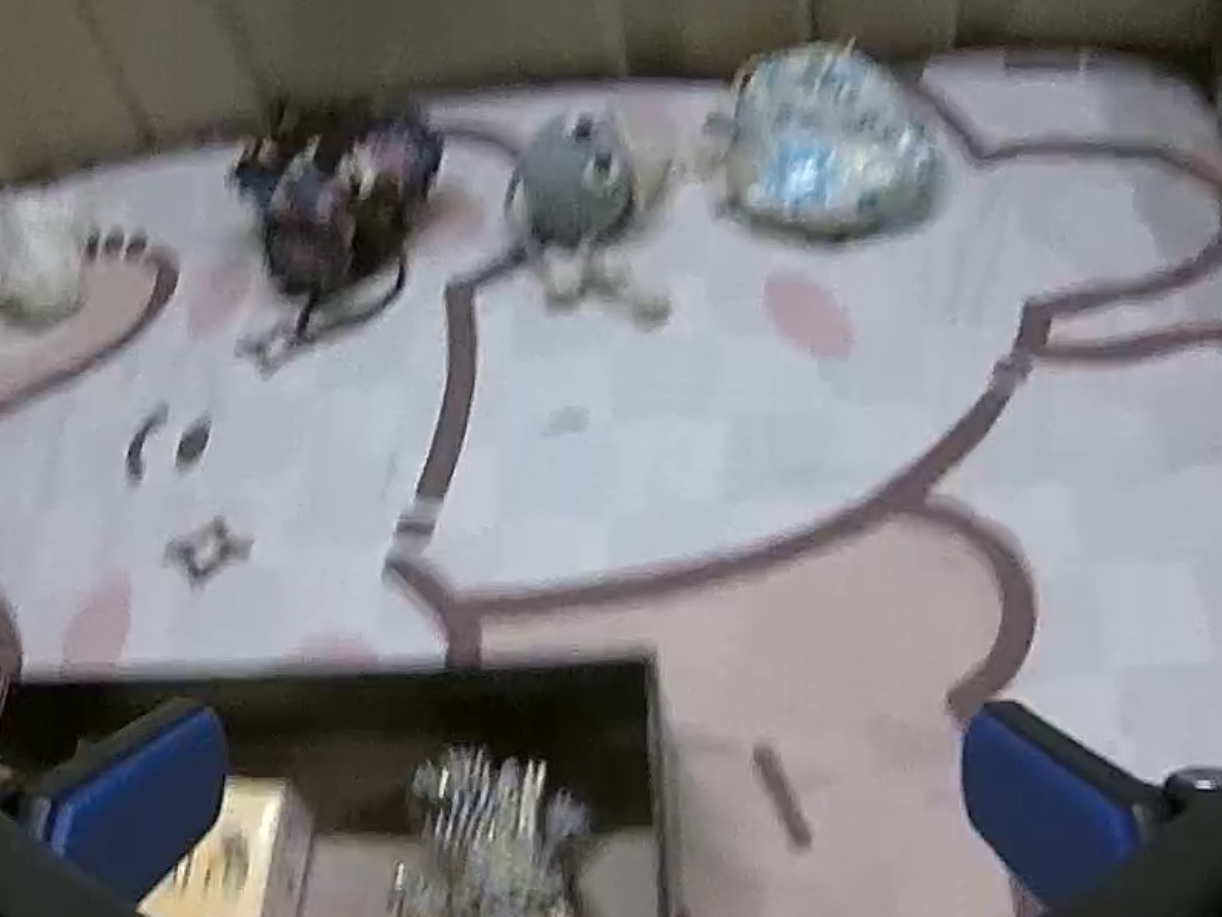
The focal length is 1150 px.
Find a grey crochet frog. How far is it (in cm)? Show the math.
Position in the image: (582, 185)
Endpoints: (588, 112), (588, 295)
Apparent size = 295 − 112 = 183 px
Physical size ≈ 7.3 cm
Distance from the camera = focal length × physical size / apparent size = 1150 × 7.3 / 183 = 45.9 cm
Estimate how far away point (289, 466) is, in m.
0.42
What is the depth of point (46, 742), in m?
0.31
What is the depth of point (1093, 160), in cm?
46.0
